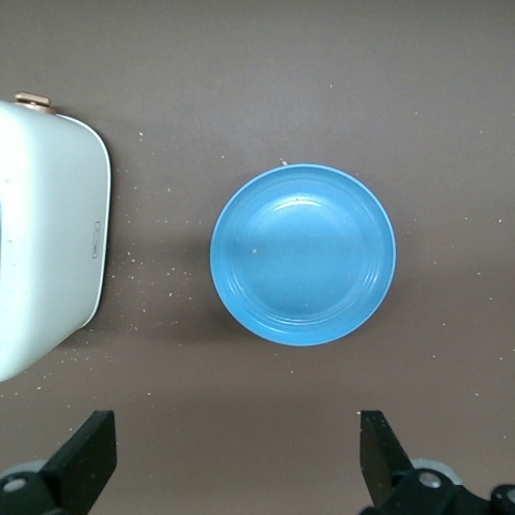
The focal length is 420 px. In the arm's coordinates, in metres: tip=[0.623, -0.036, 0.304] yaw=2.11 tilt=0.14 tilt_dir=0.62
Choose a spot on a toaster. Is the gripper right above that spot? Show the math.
Toaster: at (15, 174)
Spot straight below the gripper: (253, 256)
Error right in the picture ≈ -0.162 m
Error up in the picture ≈ 0.096 m
Picture right, in the arm's axes = (cos(yaw), sin(yaw)) = (cos(2.11), sin(2.11)) = (-0.513, 0.858)
Picture up, in the arm's axes = (-sin(yaw), cos(yaw)) = (-0.858, -0.513)
Move = error right × picture right + error up × picture up = -0.162 × (-0.513, 0.858) + 0.096 × (-0.858, -0.513) = (0.001, -0.188) m
New position = tip + move = (0.623, -0.036) + (0.001, -0.188) = (0.624, -0.224) m
Distance to move = √(0.001² + (-0.188)²) = 0.188 m
Lined up (within 0.02 m)? 0.188 ≥ 0.02, so no
